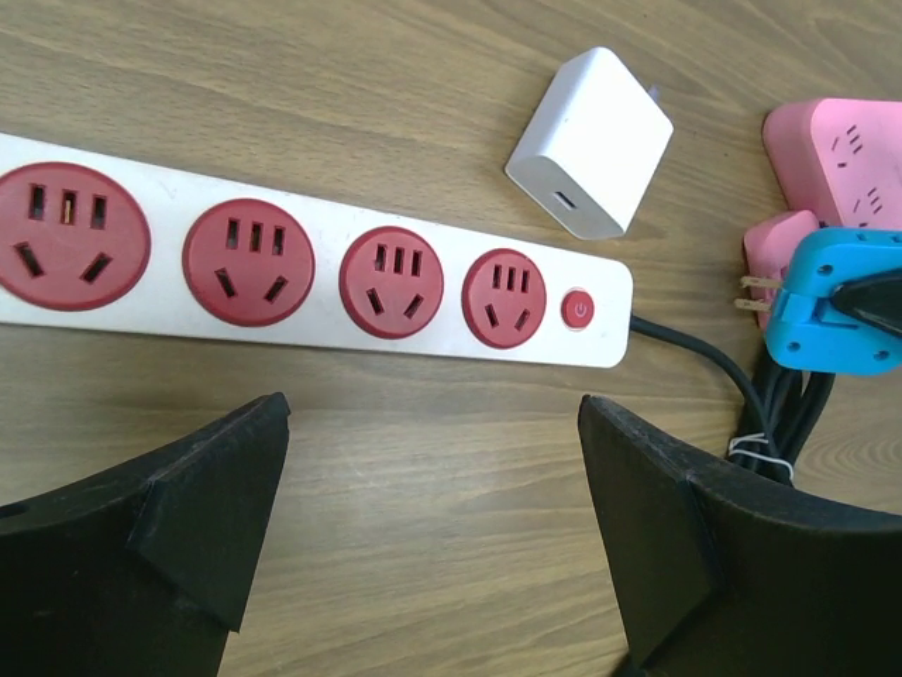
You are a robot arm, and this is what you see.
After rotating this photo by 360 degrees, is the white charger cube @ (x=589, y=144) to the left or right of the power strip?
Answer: Right
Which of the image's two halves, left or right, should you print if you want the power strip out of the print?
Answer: Right
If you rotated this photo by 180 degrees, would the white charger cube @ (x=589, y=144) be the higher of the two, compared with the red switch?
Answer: No
